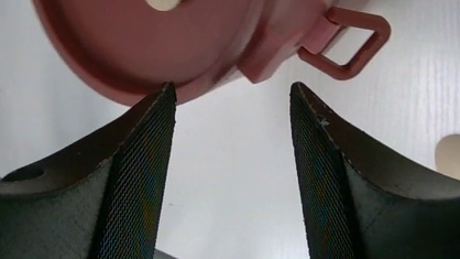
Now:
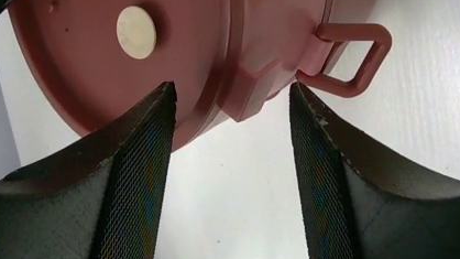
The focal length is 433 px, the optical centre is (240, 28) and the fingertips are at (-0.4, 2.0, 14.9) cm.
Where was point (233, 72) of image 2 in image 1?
[259, 37]
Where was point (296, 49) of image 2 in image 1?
[307, 26]
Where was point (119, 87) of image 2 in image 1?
[128, 37]
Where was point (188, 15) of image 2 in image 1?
out of view
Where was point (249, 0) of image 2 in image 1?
out of view
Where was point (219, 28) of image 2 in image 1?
out of view
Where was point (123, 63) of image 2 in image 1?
[142, 13]
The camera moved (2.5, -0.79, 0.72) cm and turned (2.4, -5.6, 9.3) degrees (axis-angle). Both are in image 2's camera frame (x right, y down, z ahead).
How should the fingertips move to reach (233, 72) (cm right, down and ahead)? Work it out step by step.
Same point in image 1: (259, 37)
Lens distortion: small
Without the rotation = (259, 37) rotated by (-2.4, 5.6, -9.3) degrees = (304, 49)
Parallax in x = 304 - 233 = 71 px
Pixels from centre = 304 - 240 = 64 px
Depth = (focal length * move right - pixels from centre * move ahead) / parallax = (433 * 2.5 - 64 * 0.72) / 71 = (1082.5 - 46.08) / 71 = 1036.42 / 71 = 14.6 cm
Right of the camera = (x - centre x) * depth / focal length = (233 - 240) * 14.6 / 433 = -0.2 cm
Down from the camera = (y - centre y) * depth / focal length = (72 - 28) * 14.6 / 433 = 1.5 cm
Offset = (right, down, depth) - fingertips = (-0.2, 1.5, 14.6) - (-0.4, 2.0, 14.9) = (0.2, -0.5, -0.3) cm
Is that point where the fingertips would close? yes
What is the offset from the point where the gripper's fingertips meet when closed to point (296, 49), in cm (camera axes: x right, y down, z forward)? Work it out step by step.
Same point in image 1: (307, 26)
Lens distortion: small
Without the rotation = (307, 26) rotated by (-2.4, 5.6, -9.3) degrees = (351, 30)
Parallax in x = 351 - 296 = 55 px
Pixels from centre = 351 - 240 = 111 px
Depth = (focal length * move right - pixels from centre * move ahead) / parallax = (433 * 2.5 - 111 * 0.72) / 55 = (1082.5 - 79.92) / 55 = 1002.58 / 55 = 18.2 cm
Right of the camera = (x - centre x) * depth / focal length = (296 - 240) * 18.2 / 433 = 2.4 cm
Down from the camera = (y - centre y) * depth / focal length = (49 - 28) * 18.2 / 433 = 0.9 cm
Offset = (right, down, depth) - fingertips = (2.4, 0.9, 18.2) - (-0.4, 2.0, 14.9) = (2.8, -1.1, 3.3) cm
Is that point where the fingertips would close? no
